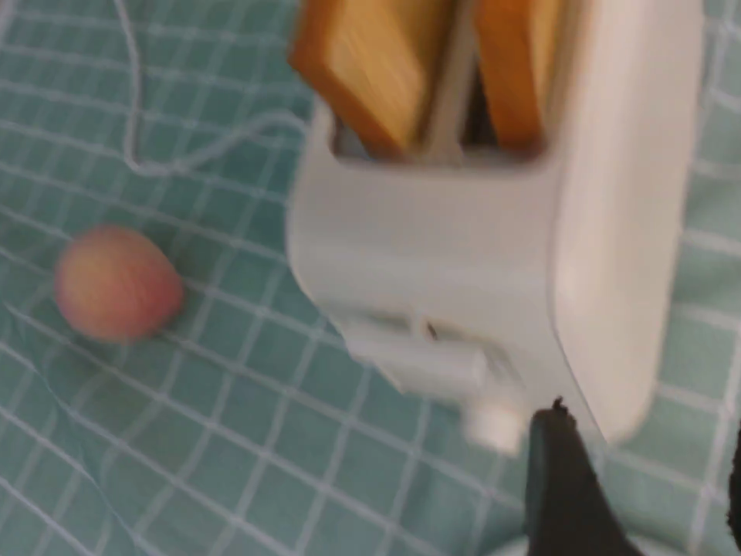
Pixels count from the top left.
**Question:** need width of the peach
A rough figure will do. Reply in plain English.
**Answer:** Approximately 9 cm.

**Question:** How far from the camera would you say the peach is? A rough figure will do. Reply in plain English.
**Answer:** Close to 49 cm.

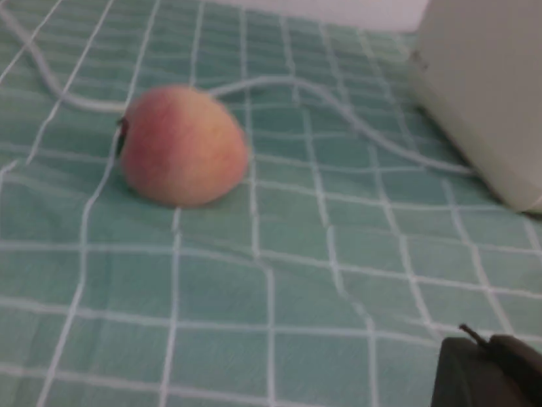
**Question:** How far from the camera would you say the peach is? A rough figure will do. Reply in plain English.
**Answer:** Close to 32 cm.

